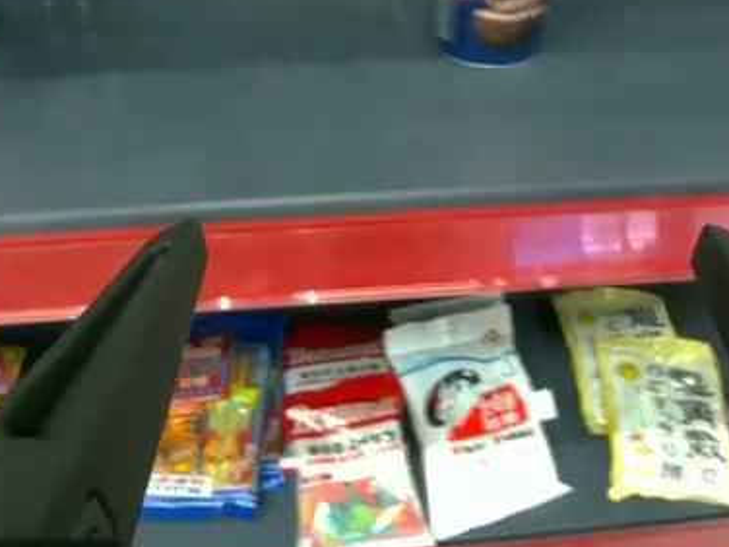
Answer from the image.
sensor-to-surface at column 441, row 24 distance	39.7 centimetres
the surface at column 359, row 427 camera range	63.7 centimetres
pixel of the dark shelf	column 408, row 253
